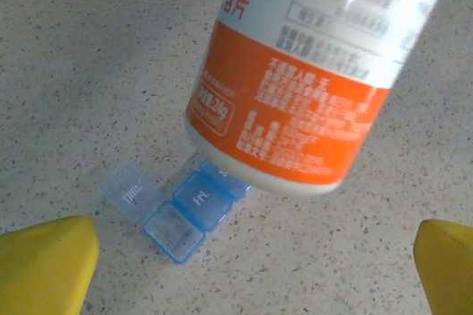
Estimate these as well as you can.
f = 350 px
Question: If the left and right halves of the photo were swapped, would the bottle at 316,29 end up in the right half? Return JSON.
Answer: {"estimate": "no"}

Question: Gust hitting the bottle at 316,29 on its centre-facing side: would it move right or left in the photo? Return JSON.
Answer: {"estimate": "right"}

